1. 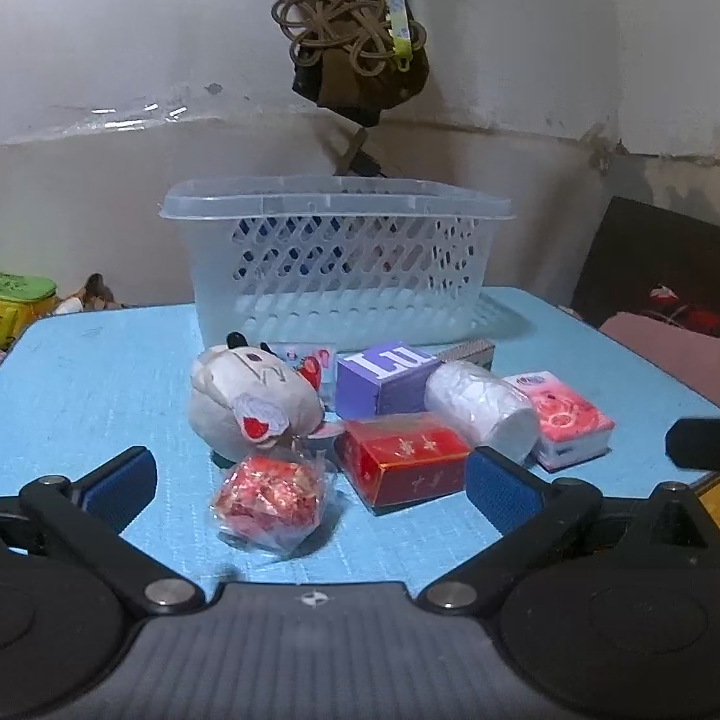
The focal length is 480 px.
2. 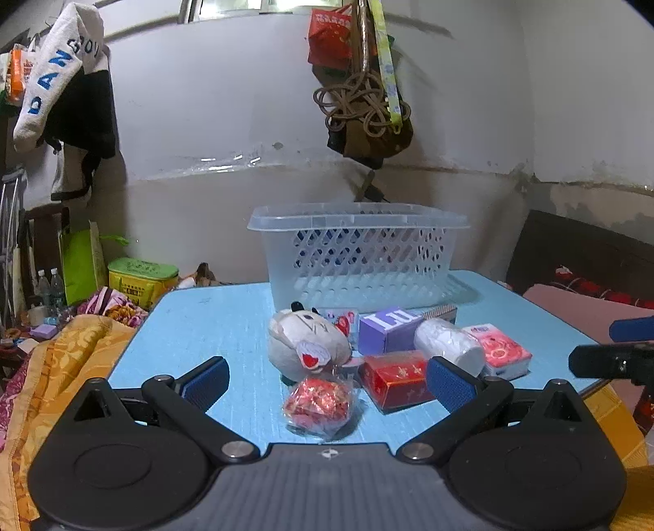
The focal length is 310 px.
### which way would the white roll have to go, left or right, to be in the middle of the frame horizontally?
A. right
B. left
B. left

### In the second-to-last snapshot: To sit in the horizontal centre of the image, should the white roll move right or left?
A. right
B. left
B. left

